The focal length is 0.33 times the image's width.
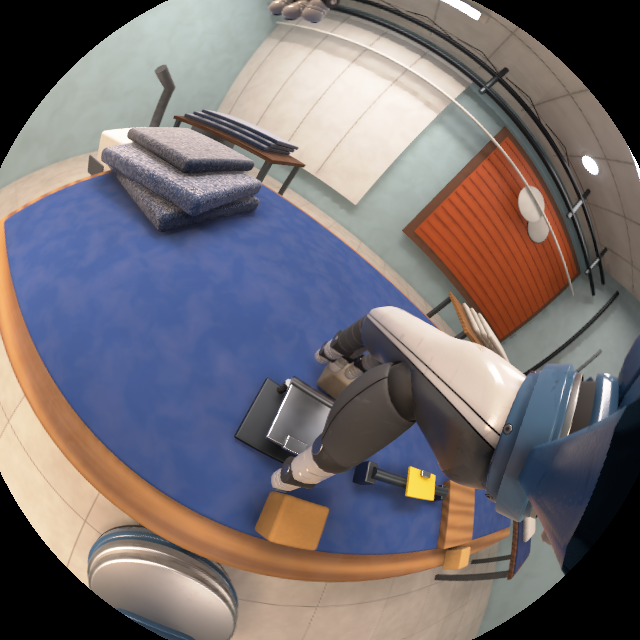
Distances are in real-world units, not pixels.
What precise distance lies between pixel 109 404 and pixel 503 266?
480.7cm

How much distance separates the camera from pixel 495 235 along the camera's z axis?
269.8 cm

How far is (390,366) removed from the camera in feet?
0.342

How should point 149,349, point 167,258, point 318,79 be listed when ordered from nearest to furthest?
point 149,349
point 167,258
point 318,79

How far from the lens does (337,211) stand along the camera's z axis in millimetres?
3571

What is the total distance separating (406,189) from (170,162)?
3744mm

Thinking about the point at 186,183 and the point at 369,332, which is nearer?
the point at 369,332

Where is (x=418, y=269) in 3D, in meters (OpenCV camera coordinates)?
(1.913, -0.981, 3.768)

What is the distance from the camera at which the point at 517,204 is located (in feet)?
7.191

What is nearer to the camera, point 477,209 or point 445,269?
point 477,209

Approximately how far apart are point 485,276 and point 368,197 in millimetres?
2671

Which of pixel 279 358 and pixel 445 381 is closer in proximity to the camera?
pixel 445 381

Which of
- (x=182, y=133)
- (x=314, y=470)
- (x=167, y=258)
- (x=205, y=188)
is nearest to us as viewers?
(x=314, y=470)

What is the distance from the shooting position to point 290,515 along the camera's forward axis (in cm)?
15.1

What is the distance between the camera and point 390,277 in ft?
11.548

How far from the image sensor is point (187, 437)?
184 mm

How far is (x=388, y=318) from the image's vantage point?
136 millimetres

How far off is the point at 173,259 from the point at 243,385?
253 mm

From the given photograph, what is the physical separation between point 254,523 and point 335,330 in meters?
0.376

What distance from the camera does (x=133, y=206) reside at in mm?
297

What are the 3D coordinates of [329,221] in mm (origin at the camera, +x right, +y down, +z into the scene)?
(167, -1727, 3472)

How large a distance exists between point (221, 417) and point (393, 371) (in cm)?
22.1

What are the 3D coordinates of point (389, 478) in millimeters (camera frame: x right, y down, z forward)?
(106, 242, 251)
